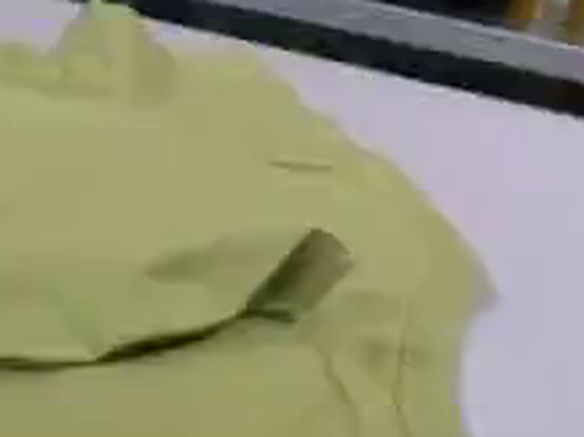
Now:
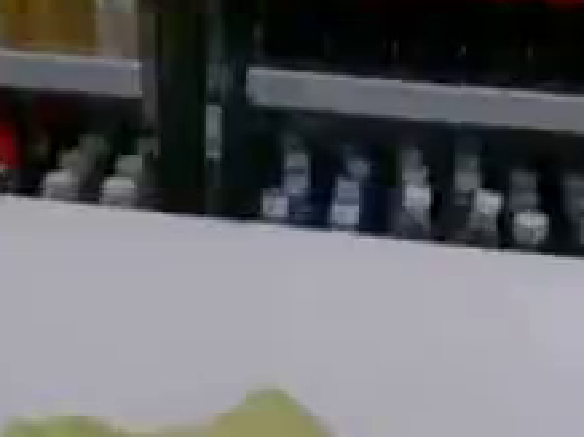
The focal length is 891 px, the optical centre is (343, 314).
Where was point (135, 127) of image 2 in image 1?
hidden
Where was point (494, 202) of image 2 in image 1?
hidden
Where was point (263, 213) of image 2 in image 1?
hidden
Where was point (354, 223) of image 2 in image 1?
hidden
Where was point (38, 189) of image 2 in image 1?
out of view
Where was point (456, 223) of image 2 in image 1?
hidden
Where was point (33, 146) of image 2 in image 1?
out of view
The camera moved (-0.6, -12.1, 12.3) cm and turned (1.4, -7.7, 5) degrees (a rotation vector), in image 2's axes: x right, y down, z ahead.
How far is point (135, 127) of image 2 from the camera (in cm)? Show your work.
In image 1: hidden, so can't triangulate
Depth by eye ≈ 119.2 cm
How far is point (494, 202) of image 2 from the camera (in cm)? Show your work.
In image 1: hidden, so can't triangulate
Depth by eye ≈ 103.1 cm
